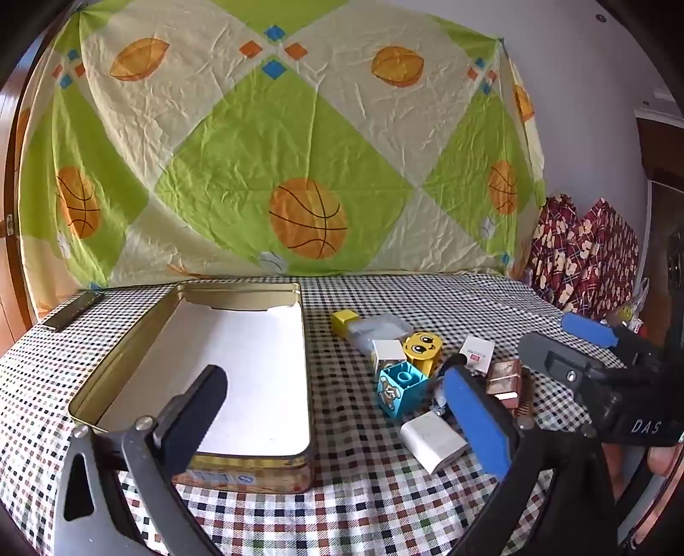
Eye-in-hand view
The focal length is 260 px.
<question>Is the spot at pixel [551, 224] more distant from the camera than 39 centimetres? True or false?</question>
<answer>true</answer>
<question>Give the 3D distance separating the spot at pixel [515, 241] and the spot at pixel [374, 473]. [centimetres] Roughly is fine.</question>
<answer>76 centimetres</answer>
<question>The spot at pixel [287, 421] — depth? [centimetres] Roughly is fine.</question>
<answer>20 centimetres</answer>
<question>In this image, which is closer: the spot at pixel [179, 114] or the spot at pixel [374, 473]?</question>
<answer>the spot at pixel [374, 473]</answer>
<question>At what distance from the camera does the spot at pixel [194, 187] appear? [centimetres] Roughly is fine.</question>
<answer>40 centimetres</answer>
